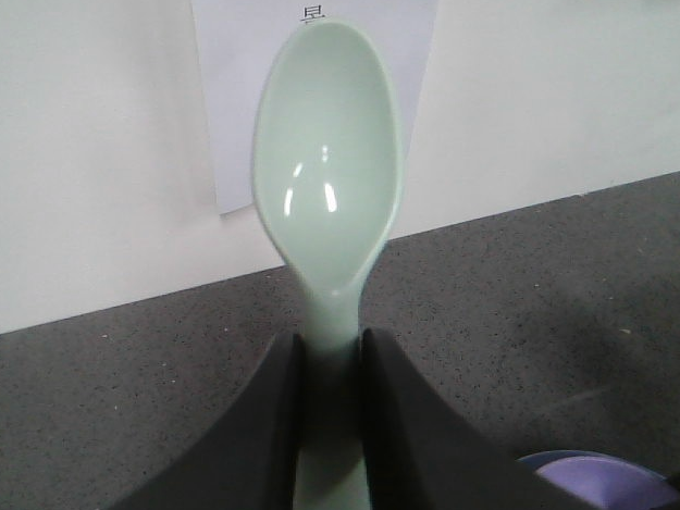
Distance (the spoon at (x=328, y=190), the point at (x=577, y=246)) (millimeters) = 564
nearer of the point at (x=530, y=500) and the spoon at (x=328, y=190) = point at (x=530, y=500)
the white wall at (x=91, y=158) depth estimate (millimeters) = 428
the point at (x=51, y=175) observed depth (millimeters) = 427
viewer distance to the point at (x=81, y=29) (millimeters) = 362
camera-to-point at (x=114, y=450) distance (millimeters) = 434
